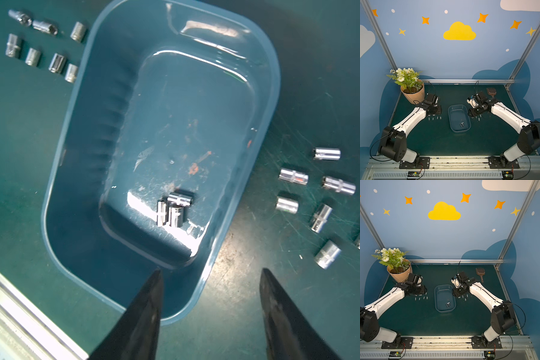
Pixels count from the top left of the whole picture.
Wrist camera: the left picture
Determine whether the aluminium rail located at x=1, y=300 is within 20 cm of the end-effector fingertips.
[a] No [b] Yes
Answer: [a]
